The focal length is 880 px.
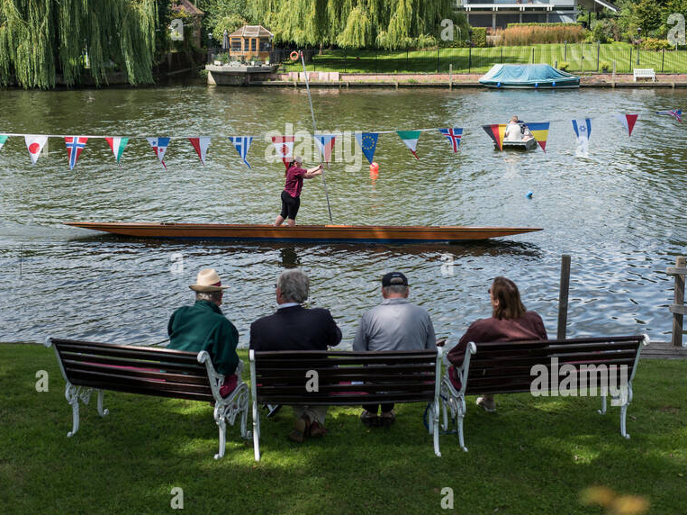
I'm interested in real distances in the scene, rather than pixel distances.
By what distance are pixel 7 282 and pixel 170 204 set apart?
7018 millimetres

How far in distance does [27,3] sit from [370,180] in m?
27.8

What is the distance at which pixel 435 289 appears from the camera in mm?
15395

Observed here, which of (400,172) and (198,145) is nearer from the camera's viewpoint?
(198,145)

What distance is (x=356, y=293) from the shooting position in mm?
15092

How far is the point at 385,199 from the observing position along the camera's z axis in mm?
23034

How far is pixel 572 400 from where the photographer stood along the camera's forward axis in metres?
7.97

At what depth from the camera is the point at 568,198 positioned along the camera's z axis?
2325 cm

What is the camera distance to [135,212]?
21253 millimetres

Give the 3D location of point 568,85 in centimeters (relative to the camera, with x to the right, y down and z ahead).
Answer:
(1355, -1035, 5261)

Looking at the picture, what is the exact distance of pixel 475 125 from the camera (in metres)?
36.8

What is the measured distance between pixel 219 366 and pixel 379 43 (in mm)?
49514

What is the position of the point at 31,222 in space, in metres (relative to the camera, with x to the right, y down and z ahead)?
(-7.19, -0.80, 19.96)

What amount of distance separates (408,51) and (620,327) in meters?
54.4

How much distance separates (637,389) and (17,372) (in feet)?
19.7

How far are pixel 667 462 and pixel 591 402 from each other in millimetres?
1318

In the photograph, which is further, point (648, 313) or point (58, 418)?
point (648, 313)

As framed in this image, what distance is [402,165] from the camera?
28592mm

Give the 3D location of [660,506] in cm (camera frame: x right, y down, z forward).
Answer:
(207, 162, 594)

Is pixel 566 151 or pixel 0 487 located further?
pixel 566 151

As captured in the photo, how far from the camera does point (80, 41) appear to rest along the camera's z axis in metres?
47.1

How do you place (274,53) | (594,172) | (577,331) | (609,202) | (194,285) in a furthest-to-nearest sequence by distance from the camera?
1. (274,53)
2. (594,172)
3. (609,202)
4. (577,331)
5. (194,285)

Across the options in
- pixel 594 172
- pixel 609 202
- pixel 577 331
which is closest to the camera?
pixel 577 331
